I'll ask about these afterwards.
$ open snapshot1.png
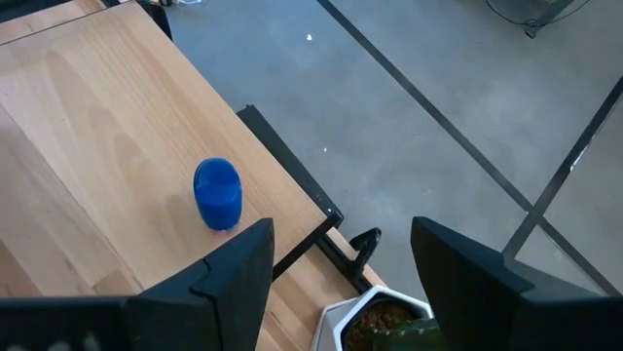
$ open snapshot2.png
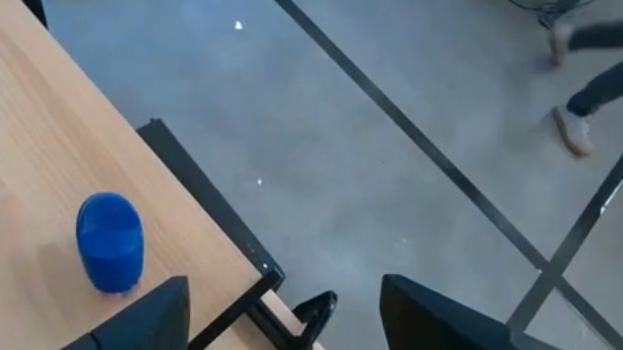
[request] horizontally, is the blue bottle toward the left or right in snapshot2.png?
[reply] Left
